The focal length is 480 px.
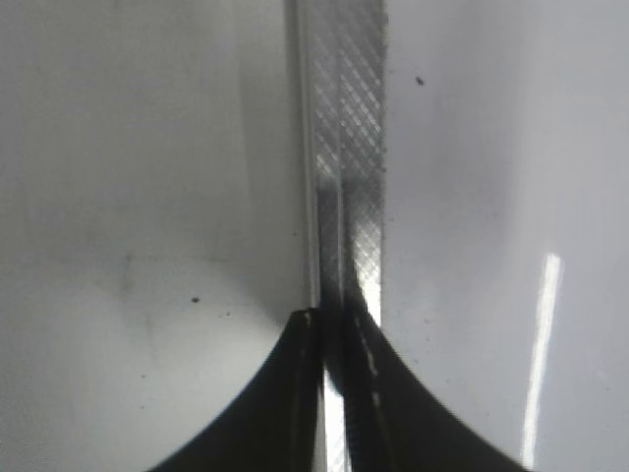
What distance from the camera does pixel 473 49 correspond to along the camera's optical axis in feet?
0.383

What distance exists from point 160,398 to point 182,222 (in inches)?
2.04

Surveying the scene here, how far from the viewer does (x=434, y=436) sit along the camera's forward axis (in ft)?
0.227

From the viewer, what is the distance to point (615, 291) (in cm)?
14.4

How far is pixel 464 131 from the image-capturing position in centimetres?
12.2

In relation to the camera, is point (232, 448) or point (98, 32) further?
point (98, 32)

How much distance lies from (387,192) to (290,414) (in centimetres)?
6.4

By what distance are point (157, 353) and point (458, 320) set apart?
0.274ft

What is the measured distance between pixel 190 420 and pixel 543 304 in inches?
4.20

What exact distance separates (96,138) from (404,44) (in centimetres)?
7.4

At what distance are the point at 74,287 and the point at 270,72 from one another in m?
0.071

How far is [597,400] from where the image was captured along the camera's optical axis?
0.511ft

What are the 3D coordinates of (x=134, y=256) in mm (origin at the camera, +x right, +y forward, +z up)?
(-45, 120, -9)

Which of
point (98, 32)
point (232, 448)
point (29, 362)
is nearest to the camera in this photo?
point (232, 448)

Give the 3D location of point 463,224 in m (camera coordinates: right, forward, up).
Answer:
(0.040, 0.129, -0.001)

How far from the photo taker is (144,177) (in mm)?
115

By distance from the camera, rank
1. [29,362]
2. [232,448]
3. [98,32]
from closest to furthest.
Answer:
[232,448] → [98,32] → [29,362]

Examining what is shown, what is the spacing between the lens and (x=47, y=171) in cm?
11.1

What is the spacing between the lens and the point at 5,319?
12.0 cm

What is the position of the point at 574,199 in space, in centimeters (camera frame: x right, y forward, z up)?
(7.1, 13.2, 0.6)

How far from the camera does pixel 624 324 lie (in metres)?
0.148

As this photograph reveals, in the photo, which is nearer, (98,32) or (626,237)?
(98,32)
